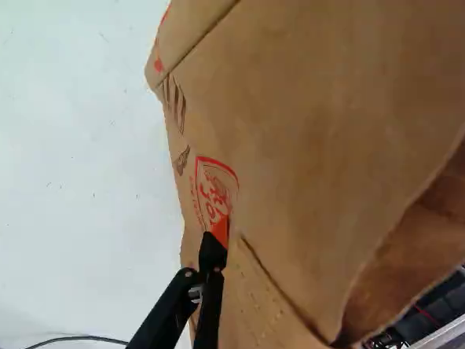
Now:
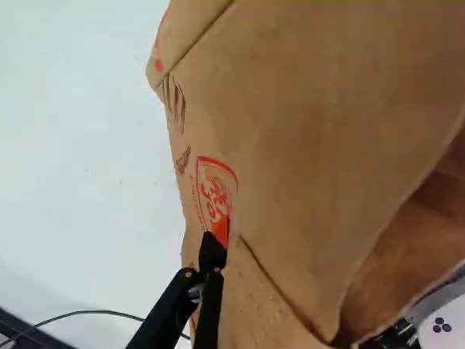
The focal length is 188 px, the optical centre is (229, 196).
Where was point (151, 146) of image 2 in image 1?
[129, 151]
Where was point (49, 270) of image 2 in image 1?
[18, 296]
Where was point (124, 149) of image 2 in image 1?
[95, 155]
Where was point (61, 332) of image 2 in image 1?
out of view
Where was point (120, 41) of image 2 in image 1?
[82, 15]
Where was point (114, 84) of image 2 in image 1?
[76, 72]
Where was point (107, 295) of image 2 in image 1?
[87, 321]
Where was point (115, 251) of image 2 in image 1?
[92, 274]
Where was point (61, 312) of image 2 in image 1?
[40, 340]
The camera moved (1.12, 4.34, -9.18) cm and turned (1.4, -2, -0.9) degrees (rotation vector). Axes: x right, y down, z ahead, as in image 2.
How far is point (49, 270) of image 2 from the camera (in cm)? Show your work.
In image 1: (18, 296)
Lens distortion: too large to triangulate
Depth ~ 64.8 cm
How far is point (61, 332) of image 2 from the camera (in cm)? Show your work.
In image 1: out of view, so can't triangulate
Depth ~ 78.5 cm
